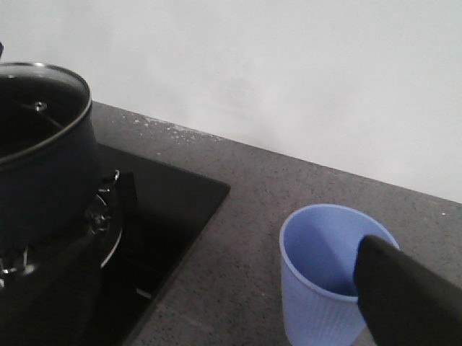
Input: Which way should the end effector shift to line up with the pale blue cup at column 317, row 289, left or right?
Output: right
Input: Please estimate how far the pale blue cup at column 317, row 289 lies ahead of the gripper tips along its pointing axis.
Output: ~8.2 centimetres
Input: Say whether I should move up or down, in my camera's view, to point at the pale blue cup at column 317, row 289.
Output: down
